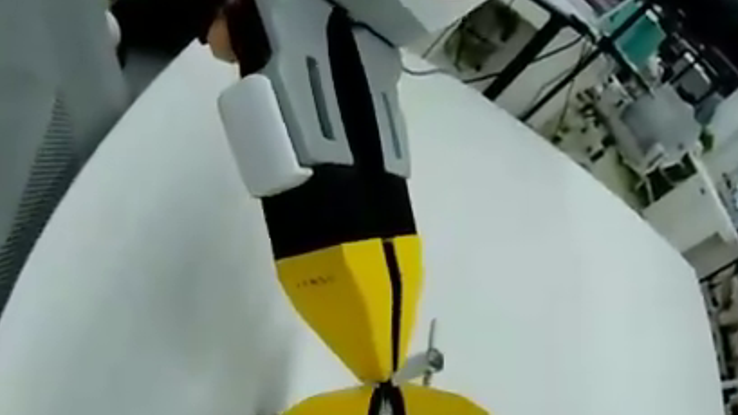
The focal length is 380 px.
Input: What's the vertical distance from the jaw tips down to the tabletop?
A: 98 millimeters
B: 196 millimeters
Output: A: 98 millimeters
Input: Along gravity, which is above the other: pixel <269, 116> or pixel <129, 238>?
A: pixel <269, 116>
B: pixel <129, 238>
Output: A: pixel <269, 116>
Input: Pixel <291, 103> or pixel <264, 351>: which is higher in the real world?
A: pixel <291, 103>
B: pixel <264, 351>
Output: A: pixel <291, 103>
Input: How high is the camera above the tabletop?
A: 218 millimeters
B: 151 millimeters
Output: A: 218 millimeters
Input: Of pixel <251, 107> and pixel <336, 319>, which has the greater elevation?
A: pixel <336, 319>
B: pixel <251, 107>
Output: B: pixel <251, 107>
